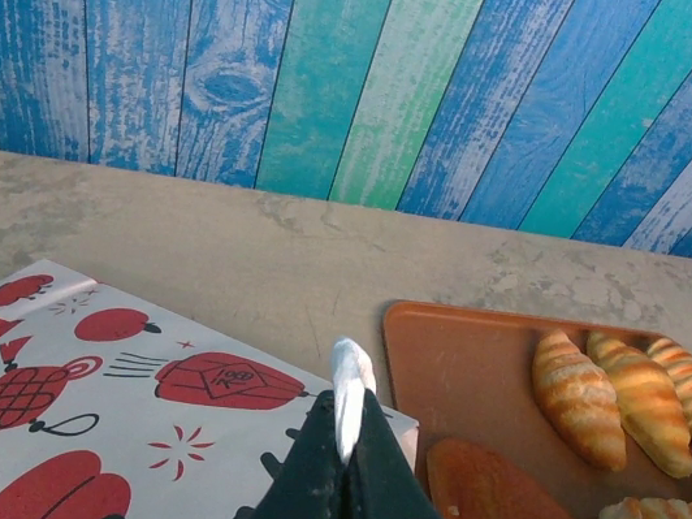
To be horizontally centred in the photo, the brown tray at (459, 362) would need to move left.
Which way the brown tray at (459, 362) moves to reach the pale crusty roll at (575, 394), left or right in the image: right.
